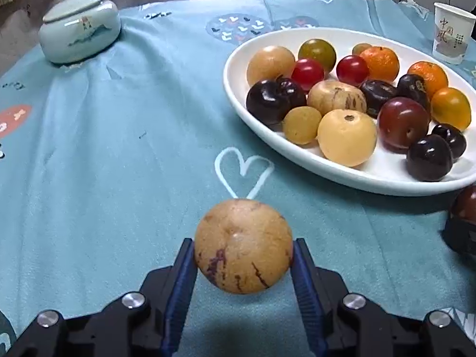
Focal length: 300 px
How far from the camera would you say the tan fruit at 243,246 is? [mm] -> About 106 mm.
